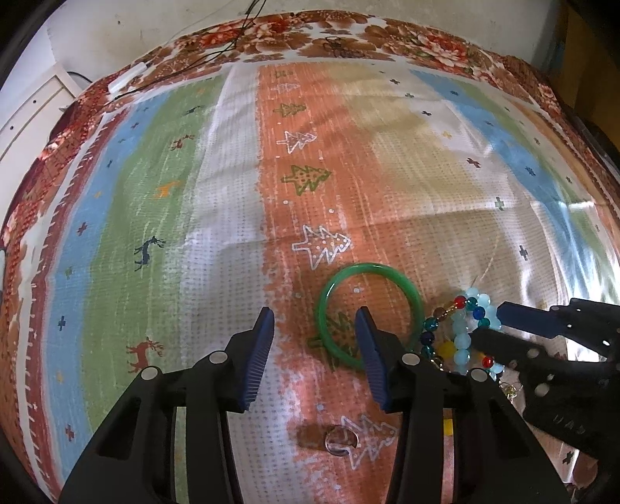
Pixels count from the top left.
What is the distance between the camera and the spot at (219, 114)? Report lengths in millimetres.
Estimated at 263 millimetres.
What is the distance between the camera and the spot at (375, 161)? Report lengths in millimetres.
Estimated at 215 millimetres.
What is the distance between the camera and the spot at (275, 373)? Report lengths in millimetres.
Estimated at 129 millimetres.
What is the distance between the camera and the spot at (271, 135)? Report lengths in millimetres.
Estimated at 236 millimetres.
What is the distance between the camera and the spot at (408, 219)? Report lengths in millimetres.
Estimated at 183 millimetres.
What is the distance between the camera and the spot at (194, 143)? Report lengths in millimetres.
Estimated at 236 millimetres.
